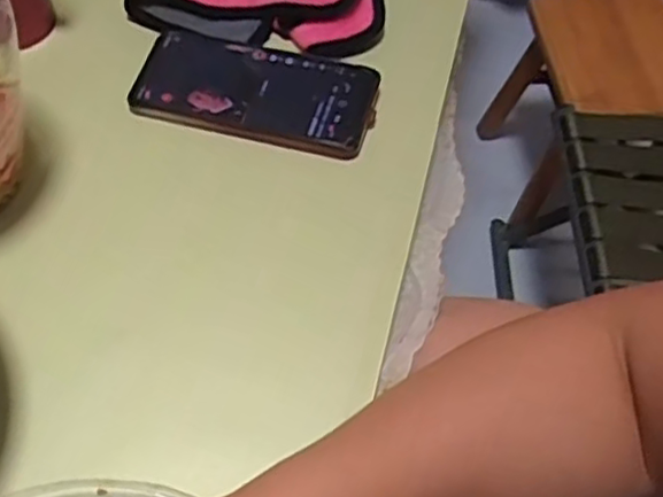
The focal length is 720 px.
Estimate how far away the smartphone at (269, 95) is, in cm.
50.0
